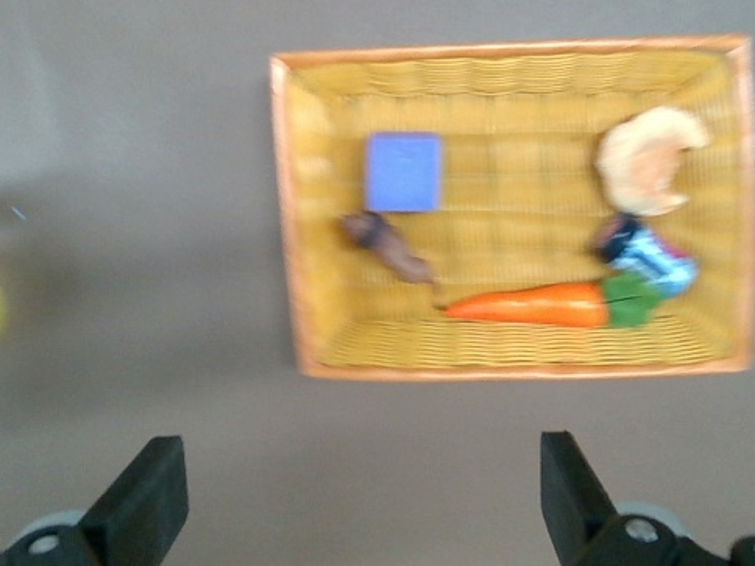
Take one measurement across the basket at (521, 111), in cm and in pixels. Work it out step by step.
Real size ≈ 28.5 cm
Edge pixels: (511, 44), (524, 378)
Size in the image = sqrt((524 - 511)^2 + (378 - 44)^2) = 334 px
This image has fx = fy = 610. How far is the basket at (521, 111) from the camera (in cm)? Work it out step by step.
Distance from the camera = focal length * real size / size in the image = 610 * 28.5 / 334 = 52.1 cm
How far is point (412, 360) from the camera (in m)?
0.542
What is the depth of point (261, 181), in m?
0.583
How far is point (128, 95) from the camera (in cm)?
58.2
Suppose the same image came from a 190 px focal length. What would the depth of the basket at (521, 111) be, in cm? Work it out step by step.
Distance from the camera = focal length * real size / size in the image = 190 * 28.5 / 334 = 16.2 cm
